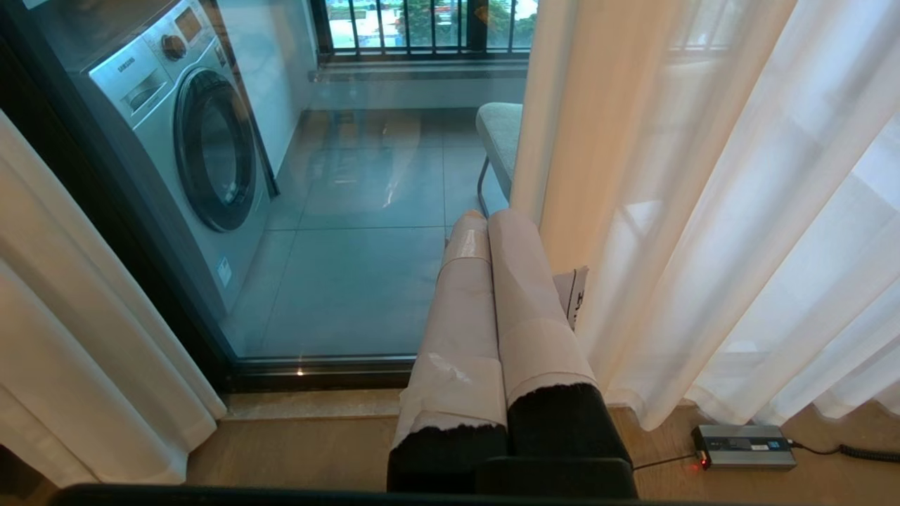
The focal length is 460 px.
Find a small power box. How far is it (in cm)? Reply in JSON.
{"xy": [735, 447], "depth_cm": 118.1}
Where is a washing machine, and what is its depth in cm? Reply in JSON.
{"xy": [155, 81], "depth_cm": 70.4}
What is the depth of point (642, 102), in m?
0.548
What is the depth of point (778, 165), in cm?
67.0
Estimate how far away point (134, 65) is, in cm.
68.6
